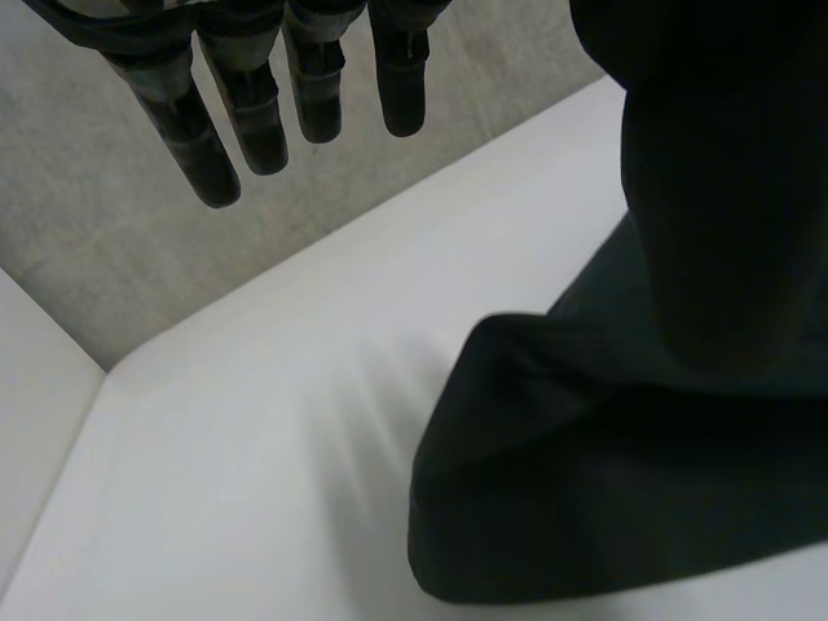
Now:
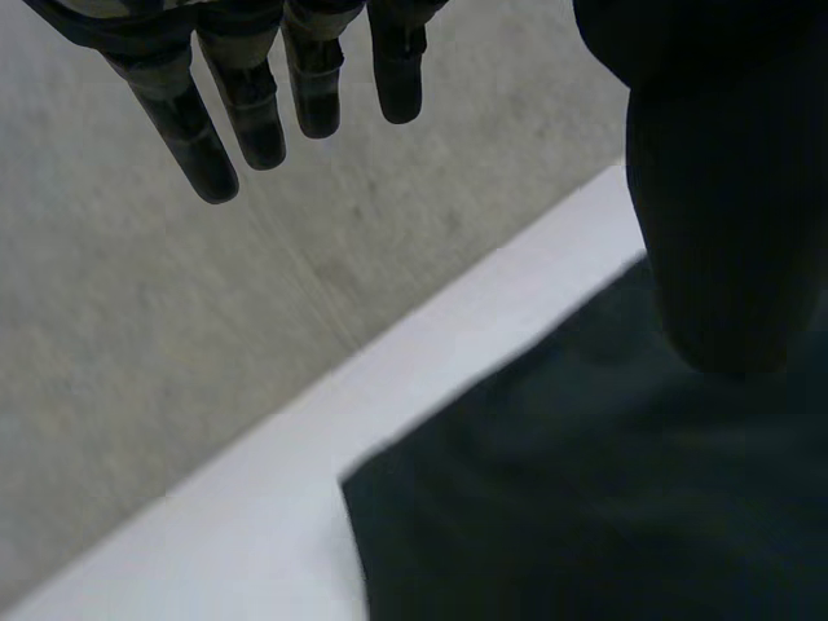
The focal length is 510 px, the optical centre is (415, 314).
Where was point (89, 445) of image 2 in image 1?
[245, 188]
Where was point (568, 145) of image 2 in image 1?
out of view
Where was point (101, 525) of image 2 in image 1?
[251, 264]
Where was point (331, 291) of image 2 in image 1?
[478, 70]
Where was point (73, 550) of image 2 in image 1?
[228, 280]
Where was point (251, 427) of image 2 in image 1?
[385, 198]
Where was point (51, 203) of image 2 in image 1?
out of view
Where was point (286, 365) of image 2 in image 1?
[424, 141]
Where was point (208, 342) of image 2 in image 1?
[357, 104]
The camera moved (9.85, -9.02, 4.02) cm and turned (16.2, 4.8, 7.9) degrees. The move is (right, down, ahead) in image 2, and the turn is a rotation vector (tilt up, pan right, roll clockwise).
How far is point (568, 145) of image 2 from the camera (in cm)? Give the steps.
Same point in image 1: out of view, so can't triangulate
Estimated depth ~ 77.7 cm
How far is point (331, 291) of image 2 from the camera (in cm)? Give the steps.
Same point in image 1: (478, 70)
Lens distortion: small
With the camera's turn undone = (478, 70) rotated by (-16.2, -4.8, -7.9) degrees = (410, 227)
Parallax in x = 410 - 331 = 79 px
Pixels from centre = 410 - 415 = -5 px
Depth = (focal length * move right - pixels from centre * move ahead) / parallax = (510 * 9.85 - (-5) * 4.02) / 79 = (5023.5 - (-20.1)) / 79 = 5043.6 / 79 = 63.8 cm
